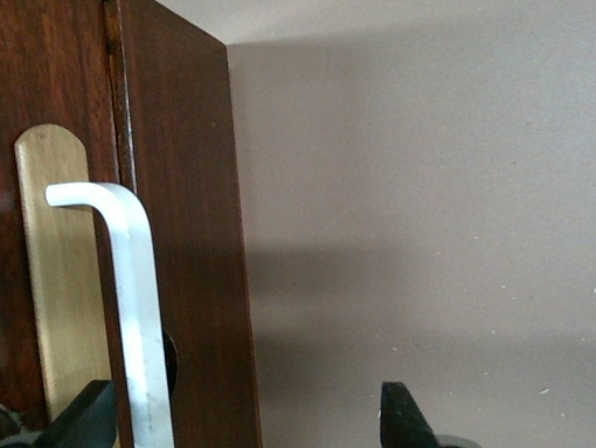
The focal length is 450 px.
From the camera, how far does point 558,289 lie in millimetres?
243

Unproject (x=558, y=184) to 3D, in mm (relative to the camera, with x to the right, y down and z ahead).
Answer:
(134, -20, 239)

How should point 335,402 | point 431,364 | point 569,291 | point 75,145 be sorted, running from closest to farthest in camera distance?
point 75,145 < point 569,291 < point 431,364 < point 335,402

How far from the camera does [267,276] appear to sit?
296 mm

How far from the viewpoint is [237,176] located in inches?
11.57

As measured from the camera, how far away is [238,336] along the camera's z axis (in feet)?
0.924

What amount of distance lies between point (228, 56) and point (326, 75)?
0.221ft

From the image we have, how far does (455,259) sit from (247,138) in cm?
14.7

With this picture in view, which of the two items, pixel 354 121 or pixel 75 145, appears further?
pixel 354 121

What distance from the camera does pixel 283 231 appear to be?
29.0 cm

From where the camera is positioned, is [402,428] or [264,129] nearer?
[402,428]

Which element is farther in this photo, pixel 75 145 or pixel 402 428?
pixel 75 145

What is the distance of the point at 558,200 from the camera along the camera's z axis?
24.0 cm

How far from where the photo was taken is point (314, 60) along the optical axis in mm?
275

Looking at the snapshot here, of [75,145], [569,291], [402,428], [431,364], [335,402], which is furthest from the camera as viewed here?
[335,402]

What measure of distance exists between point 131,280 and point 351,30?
0.200 meters

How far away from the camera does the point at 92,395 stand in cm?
13.2

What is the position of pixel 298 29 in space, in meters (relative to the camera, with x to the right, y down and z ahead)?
(0.000, -0.118, 0.277)

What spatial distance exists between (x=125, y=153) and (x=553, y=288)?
223 mm

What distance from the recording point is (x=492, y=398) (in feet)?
0.843

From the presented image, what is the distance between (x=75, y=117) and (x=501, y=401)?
0.257 m

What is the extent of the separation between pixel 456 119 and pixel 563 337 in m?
0.129

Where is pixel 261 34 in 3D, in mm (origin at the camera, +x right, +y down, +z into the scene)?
(-23, -119, 285)
